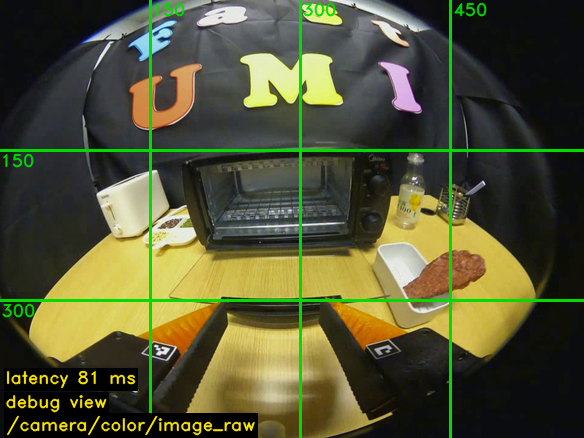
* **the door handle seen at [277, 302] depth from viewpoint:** 181 millimeters.
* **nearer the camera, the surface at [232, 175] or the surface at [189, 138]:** The surface at [232, 175].
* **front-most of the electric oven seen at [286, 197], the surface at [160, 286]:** The surface at [160, 286].
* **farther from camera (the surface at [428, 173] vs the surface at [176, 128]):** The surface at [428, 173].
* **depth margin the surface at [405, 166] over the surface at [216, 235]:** 298 millimeters.
